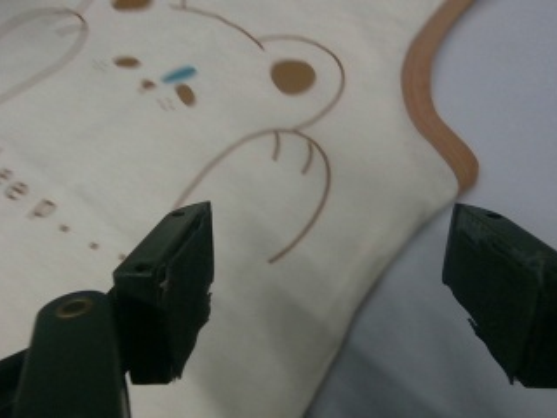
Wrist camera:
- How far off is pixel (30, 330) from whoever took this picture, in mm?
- The distance from the camera to pixel (30, 330) is 128 mm.
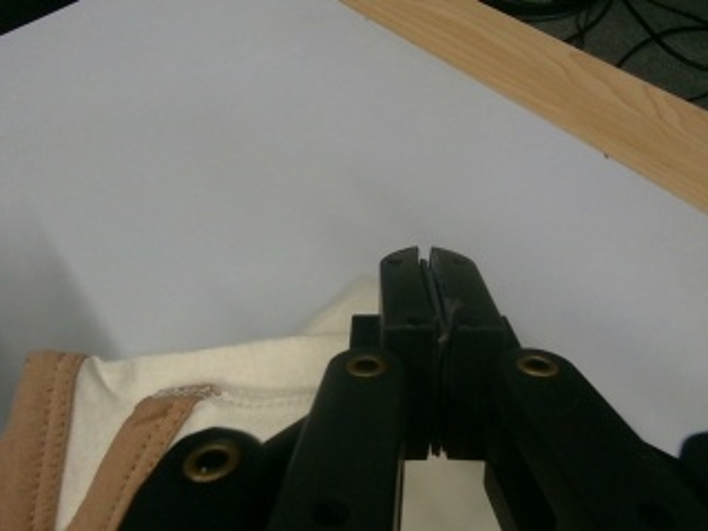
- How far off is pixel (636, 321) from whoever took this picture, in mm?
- The distance from the camera to pixel (636, 321) is 204 mm.
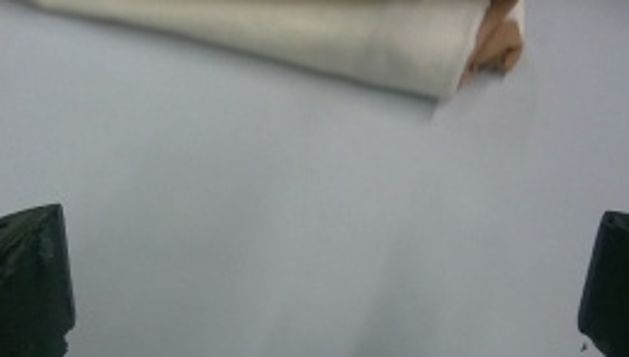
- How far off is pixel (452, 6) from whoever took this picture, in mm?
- The distance from the camera to pixel (452, 6) is 201 mm.
